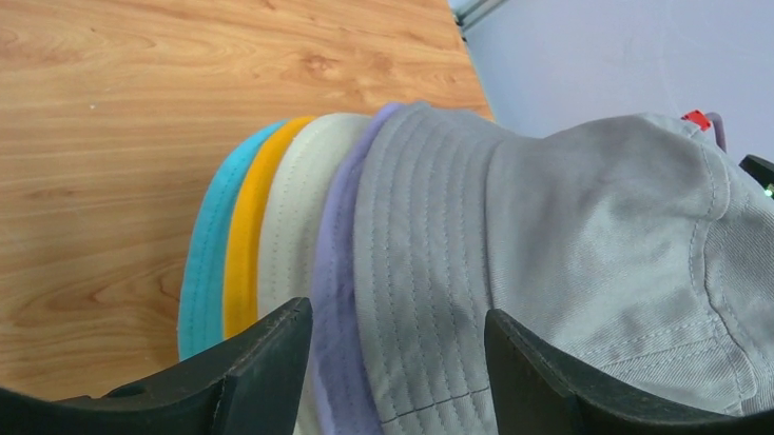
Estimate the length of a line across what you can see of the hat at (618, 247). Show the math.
Physical span ≈ 14.7 cm
Opposite edges: (360, 339), (765, 196)
Span in pixels = √((765 - 360)² + (339 - 196)²) = 430 px
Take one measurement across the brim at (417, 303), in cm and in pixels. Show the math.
Physical span ≈ 4.7 cm
Opposite edges: (356, 303), (489, 305)
Span in pixels = √((489 - 356)² + (305 - 303)²) = 133 px
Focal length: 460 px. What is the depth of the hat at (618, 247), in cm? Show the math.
Distance from the camera = focal length · physical span / span in pixels = 460 · 14.7 / 430 = 15.7 cm
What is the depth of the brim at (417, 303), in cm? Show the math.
Distance from the camera = focal length · physical span / span in pixels = 460 · 4.7 / 133 = 16.3 cm
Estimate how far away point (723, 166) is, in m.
0.154
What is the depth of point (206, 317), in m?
0.197
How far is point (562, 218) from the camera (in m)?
0.161
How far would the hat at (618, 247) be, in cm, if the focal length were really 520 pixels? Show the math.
Distance from the camera = focal length · physical span / span in pixels = 520 · 14.7 / 430 = 17.8 cm
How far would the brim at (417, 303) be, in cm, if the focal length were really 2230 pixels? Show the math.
Distance from the camera = focal length · physical span / span in pixels = 2230 · 4.7 / 133 = 78.8 cm
